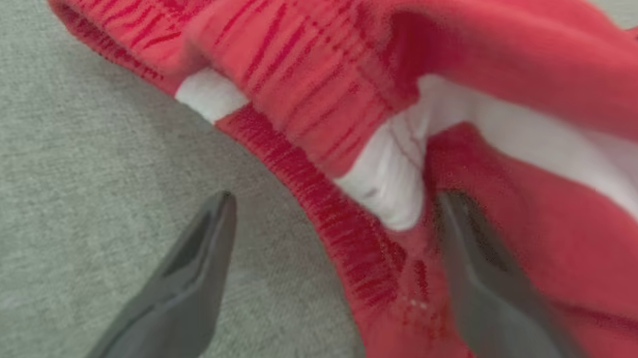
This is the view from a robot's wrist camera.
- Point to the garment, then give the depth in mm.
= (496, 6), 77 millimeters
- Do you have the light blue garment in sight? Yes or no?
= no
